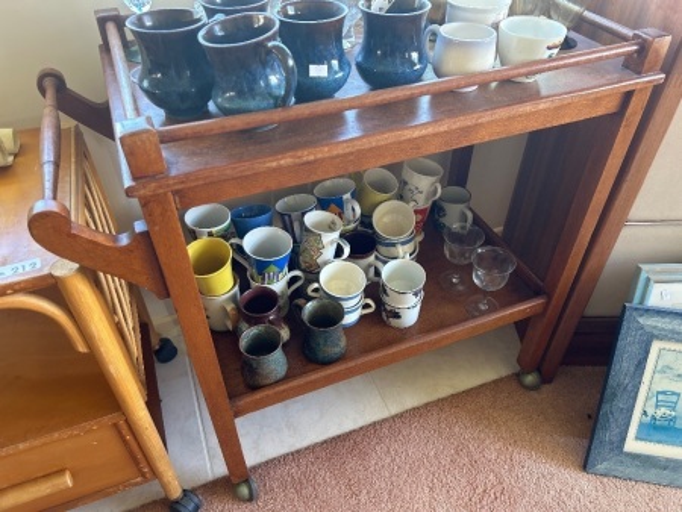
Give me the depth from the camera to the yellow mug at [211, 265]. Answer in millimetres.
1179 mm
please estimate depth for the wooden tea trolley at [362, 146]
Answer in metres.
0.897 m
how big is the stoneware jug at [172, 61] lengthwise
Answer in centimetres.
12.8 cm
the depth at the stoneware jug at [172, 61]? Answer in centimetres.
89.4 cm
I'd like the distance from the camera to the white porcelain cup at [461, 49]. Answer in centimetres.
94.5 cm
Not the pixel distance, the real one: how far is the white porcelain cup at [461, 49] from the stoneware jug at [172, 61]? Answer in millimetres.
338 mm
